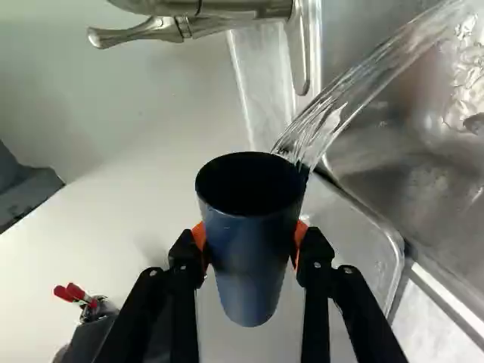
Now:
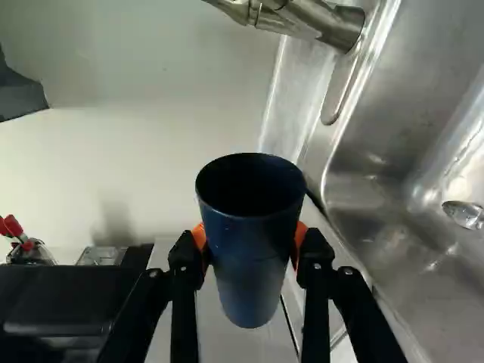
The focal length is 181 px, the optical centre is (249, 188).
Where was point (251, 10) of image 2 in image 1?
[180, 26]
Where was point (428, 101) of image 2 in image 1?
[397, 23]
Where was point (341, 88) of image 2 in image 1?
[300, 53]
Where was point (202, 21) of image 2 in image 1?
[152, 56]
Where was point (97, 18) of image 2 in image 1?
[69, 95]
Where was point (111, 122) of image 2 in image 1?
[117, 175]
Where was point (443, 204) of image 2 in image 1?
[464, 123]
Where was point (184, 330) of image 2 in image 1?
on the gripper
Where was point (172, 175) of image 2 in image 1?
[186, 200]
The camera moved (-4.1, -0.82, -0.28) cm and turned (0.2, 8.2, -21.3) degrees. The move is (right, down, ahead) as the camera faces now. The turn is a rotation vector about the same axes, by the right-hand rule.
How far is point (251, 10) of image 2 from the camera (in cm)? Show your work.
Match in image 1: (180, 26)
Lens distortion: small
Corrected for the turn = (180, 26) rotated by (-0.2, -8.2, 21.3) degrees = (218, 1)
Shift in x = 218 - 251 = -33 px
Pixels from centre = 218 - 249 = -31 px
Depth = (focal length * move right - pixels from centre * move ahead) / shift = (181 * (-4.1) - (-31) * (-0.28)) / (-33) = (-742.1 - 8.68) / (-33) = -750.78 / (-33) = 22.8 cm
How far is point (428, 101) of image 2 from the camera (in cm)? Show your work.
Match in image 1: (397, 23)
Lens distortion: too large to triangulate
Estimated depth: about 27.1 cm
